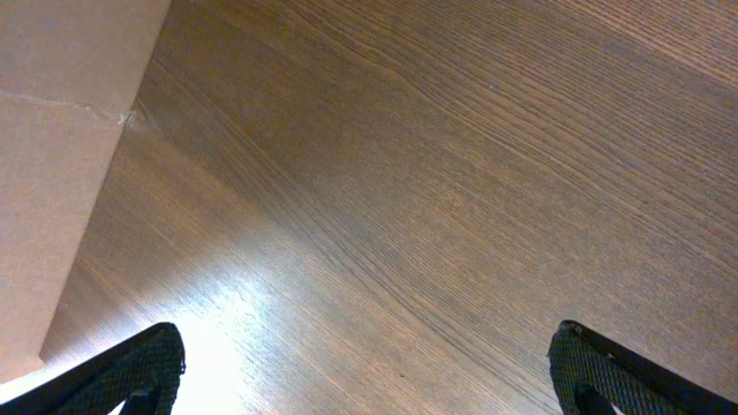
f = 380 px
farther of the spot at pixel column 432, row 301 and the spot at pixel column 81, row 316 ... the spot at pixel column 81, row 316
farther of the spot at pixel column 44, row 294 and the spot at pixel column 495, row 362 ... the spot at pixel column 44, row 294
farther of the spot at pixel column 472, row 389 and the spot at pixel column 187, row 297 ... the spot at pixel column 187, row 297
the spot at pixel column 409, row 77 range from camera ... 321 millimeters
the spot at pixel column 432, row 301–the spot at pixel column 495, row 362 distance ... 71 millimeters
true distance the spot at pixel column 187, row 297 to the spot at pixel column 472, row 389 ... 319 millimeters
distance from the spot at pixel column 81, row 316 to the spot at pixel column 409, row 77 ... 520 millimeters
